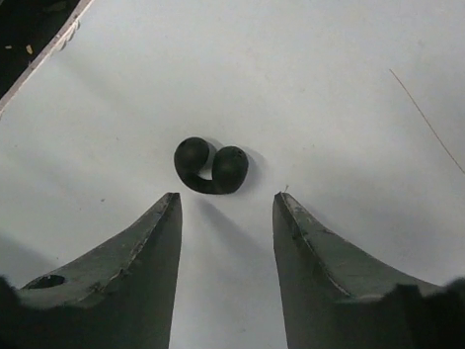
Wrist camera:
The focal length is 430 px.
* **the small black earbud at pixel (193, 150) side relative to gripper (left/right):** left
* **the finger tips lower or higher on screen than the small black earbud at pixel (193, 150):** lower
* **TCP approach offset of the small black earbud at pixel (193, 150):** 1.6 centimetres
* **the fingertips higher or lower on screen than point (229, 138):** lower
